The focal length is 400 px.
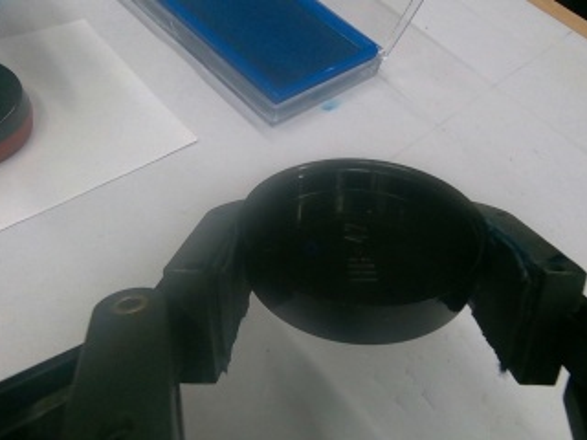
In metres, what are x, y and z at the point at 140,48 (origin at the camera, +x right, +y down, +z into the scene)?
(-0.081, -0.091, 0.218)

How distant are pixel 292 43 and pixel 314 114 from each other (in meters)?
0.043

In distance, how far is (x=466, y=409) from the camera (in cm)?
13.9

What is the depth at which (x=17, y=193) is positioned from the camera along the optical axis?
0.523 ft

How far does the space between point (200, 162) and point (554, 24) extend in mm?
340

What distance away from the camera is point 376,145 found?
0.207m

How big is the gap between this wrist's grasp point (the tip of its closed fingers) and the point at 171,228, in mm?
82

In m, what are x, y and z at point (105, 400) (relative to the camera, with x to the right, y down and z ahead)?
(-0.023, 0.022, 0.050)

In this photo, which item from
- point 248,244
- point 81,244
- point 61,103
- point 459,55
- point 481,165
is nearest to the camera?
point 248,244

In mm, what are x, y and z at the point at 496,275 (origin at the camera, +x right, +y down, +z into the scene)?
(43, 12, 81)

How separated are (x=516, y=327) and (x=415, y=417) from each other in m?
0.079

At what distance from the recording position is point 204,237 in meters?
0.084

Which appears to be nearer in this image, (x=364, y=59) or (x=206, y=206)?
(x=206, y=206)

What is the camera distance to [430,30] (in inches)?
11.18

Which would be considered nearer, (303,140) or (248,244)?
(248,244)

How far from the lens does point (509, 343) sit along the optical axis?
0.075m

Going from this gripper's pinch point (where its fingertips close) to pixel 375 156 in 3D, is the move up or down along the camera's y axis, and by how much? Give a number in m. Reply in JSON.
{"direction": "up", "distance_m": 0.039}

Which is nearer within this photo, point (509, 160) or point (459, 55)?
point (509, 160)

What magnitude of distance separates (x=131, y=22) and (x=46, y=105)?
0.076 m

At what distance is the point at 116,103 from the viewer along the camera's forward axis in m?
0.193

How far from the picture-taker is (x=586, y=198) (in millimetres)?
213

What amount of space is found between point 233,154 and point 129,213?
0.053 meters

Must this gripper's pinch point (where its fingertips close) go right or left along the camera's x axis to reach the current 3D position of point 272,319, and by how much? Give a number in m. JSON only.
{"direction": "left", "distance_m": 0.024}

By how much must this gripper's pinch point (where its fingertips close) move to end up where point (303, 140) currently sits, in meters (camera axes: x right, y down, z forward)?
(-0.012, -0.046, 0.089)

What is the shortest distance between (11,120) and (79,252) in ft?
0.189

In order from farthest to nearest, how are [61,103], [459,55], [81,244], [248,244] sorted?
[459,55] → [61,103] → [81,244] → [248,244]

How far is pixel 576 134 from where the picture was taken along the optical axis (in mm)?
245
